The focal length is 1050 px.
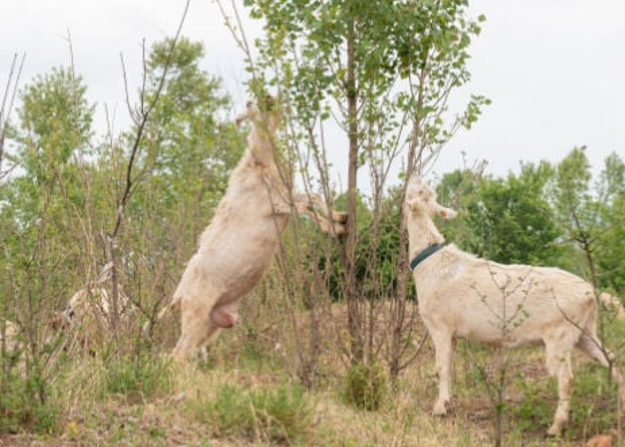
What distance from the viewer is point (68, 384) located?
6827mm

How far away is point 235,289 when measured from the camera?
987cm

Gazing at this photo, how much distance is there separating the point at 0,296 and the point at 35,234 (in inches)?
19.4

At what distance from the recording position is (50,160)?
738 centimetres

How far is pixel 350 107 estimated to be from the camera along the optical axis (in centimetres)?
978

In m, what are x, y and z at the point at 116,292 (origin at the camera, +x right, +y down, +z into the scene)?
(-1.44, 0.51, 7.65)

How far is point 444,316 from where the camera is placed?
936 cm

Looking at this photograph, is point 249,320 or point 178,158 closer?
point 249,320

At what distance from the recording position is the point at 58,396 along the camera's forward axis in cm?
656

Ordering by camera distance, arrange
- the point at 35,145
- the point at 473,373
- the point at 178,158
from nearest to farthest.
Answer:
the point at 35,145
the point at 473,373
the point at 178,158

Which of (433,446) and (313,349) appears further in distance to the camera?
(313,349)

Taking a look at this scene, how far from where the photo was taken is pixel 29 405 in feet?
20.2

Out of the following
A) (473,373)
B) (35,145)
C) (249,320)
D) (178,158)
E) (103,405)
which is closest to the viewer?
(103,405)

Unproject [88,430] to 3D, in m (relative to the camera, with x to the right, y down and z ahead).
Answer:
(-1.36, 1.25, 6.24)

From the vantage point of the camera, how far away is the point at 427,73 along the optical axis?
988 cm

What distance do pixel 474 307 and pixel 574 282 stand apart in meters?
0.86

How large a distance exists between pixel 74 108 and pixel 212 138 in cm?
501

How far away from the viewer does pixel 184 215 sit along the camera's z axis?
11727 mm

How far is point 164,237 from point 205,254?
1012 millimetres

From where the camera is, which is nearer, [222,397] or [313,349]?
[222,397]

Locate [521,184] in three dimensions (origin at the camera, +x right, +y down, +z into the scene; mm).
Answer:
(3829, -712, 19481)

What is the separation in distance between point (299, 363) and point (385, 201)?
1.75 metres

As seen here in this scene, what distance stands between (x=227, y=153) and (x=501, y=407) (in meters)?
10.6
